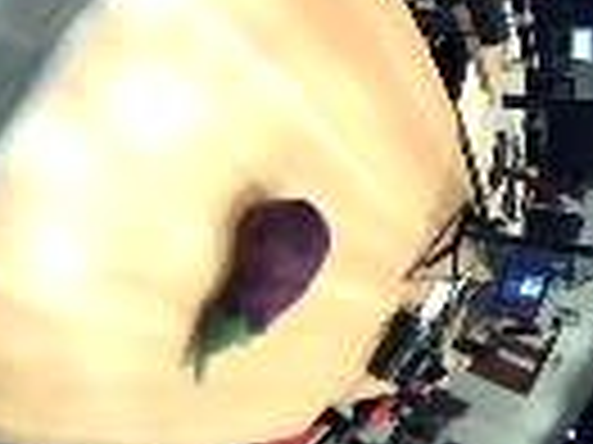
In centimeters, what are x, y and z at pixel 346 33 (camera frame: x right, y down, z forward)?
(7.2, -21.8, 38.2)

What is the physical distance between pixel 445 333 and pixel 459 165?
0.852m

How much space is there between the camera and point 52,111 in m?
0.186

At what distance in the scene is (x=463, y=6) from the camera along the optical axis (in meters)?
0.515

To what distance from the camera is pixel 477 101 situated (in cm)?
98.2

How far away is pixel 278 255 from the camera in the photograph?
1.072ft

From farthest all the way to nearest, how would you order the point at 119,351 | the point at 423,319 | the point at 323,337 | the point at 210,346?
the point at 423,319, the point at 323,337, the point at 210,346, the point at 119,351

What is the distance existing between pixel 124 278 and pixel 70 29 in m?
0.259

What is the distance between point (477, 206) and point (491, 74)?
74.5 centimetres

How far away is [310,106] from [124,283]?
0.261 m

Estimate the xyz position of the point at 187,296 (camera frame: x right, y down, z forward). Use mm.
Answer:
(-103, 79, 348)

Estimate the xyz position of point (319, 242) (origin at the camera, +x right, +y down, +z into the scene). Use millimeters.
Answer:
(21, 19, 340)

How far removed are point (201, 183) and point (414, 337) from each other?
0.878 metres

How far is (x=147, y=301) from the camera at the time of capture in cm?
31.5

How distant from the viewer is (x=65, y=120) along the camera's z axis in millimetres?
196

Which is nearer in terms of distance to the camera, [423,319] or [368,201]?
[368,201]

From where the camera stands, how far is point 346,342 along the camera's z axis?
0.674 metres

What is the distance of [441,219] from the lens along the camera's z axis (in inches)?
38.91

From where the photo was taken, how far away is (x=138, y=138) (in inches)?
9.57

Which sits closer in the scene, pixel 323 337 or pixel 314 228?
pixel 314 228

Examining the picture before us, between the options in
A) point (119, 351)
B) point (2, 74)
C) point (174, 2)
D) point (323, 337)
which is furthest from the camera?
point (323, 337)

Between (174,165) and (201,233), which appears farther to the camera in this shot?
(201,233)

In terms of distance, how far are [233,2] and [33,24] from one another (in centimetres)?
17.6
